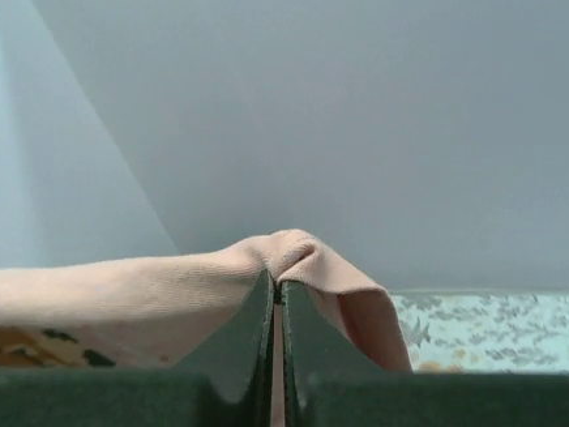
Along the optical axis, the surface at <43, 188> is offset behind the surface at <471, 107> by 0.247m.
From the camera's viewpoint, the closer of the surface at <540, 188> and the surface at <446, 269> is the surface at <540, 188>.
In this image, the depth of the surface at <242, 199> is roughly 1.091m.
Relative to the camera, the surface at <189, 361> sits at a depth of 0.082m.
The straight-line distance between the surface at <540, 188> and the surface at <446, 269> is 0.243m.
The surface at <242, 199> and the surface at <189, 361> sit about 1.013m from each other.
